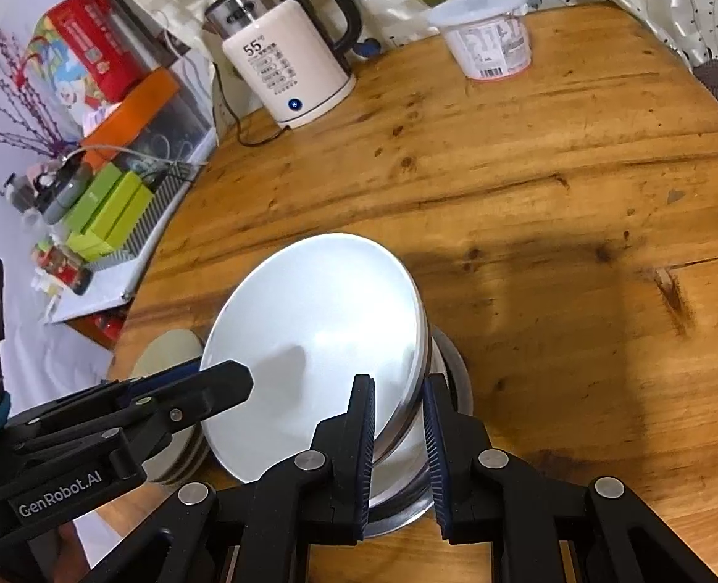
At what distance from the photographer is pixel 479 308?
231 millimetres

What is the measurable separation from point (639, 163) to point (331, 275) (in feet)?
0.80

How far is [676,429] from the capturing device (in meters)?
0.13

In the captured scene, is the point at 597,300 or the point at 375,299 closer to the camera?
the point at 375,299

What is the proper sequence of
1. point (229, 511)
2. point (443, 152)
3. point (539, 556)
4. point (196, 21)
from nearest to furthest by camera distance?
1. point (539, 556)
2. point (229, 511)
3. point (443, 152)
4. point (196, 21)

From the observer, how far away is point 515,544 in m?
0.05

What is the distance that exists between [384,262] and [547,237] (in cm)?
14.3

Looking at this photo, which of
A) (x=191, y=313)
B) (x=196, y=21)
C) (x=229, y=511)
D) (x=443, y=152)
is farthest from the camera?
(x=196, y=21)

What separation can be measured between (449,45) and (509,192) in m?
0.22

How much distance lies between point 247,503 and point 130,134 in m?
0.82

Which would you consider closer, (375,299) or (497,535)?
(497,535)

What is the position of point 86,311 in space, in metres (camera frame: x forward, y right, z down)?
(0.686, -0.609, 0.045)

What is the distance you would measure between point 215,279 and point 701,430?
45.1 centimetres

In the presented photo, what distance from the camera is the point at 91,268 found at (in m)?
0.75

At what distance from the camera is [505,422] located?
186 millimetres

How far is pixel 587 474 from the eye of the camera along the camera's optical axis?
14.8 cm

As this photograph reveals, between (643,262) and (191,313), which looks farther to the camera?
(191,313)

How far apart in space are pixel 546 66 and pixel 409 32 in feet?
0.97

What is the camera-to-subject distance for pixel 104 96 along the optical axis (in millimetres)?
600

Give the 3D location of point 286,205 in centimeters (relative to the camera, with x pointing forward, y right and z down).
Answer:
(41.5, -8.2, -9.6)

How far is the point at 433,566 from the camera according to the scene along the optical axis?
160 mm

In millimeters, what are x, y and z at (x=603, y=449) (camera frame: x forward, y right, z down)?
(150, 121, 81)

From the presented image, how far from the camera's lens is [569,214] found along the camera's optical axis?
0.23 meters
